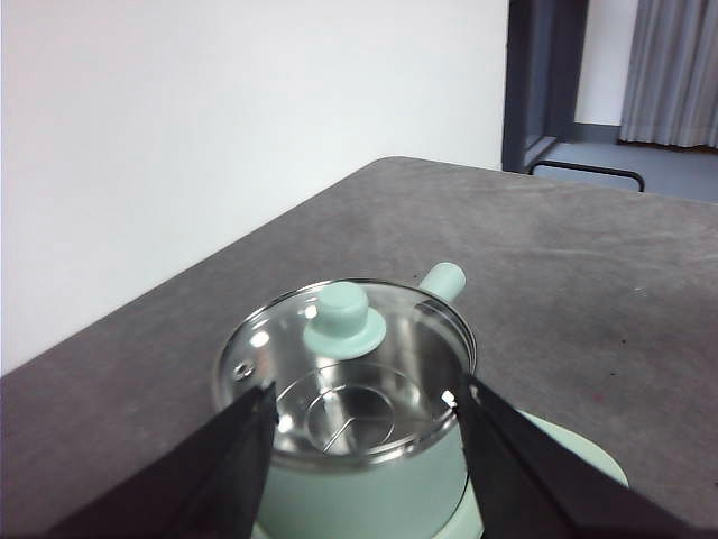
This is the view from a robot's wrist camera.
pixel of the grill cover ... Grill cover not found
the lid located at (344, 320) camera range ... 287 mm
